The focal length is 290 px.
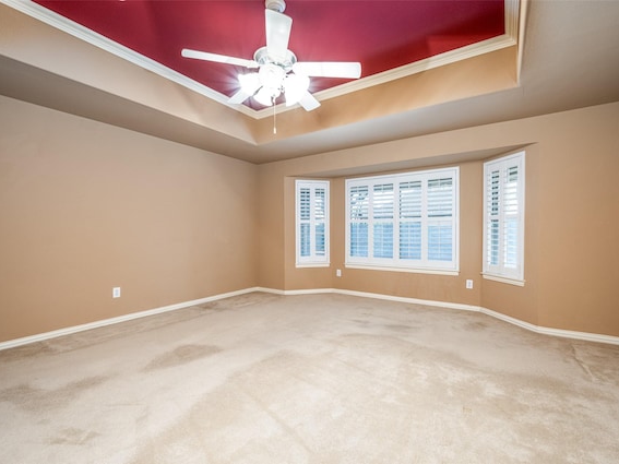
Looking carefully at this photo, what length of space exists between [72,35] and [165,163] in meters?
1.90

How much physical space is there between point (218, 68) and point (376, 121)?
6.07 ft

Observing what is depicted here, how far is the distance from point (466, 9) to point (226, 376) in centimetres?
347

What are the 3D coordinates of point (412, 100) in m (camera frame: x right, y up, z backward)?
(1.11, 1.41, -3.12)

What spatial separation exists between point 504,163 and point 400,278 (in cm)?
224

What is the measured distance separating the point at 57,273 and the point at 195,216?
6.07 ft

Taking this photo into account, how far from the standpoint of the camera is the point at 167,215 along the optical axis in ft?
14.5

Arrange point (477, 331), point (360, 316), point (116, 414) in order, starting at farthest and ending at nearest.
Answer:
point (360, 316) > point (477, 331) > point (116, 414)

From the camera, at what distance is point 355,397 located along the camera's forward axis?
80.0 inches

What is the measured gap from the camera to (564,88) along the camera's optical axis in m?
2.62

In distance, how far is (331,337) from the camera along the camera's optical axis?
319cm

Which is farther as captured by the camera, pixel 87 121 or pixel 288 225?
pixel 288 225

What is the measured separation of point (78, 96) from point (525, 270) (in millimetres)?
5202

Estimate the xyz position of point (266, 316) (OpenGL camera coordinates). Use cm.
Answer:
(-58, -116, -406)

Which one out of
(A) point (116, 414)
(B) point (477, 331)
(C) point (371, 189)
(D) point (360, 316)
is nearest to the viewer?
(A) point (116, 414)

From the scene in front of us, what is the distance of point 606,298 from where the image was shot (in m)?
2.95

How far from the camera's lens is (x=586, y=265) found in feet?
9.94

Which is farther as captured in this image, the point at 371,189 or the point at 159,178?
the point at 371,189

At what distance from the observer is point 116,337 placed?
10.8ft

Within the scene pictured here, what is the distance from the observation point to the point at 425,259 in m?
4.59

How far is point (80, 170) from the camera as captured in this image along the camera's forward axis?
3.55 metres

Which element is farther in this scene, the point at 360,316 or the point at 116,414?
the point at 360,316

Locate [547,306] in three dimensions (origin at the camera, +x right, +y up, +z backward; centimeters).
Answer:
(270, -84, -321)
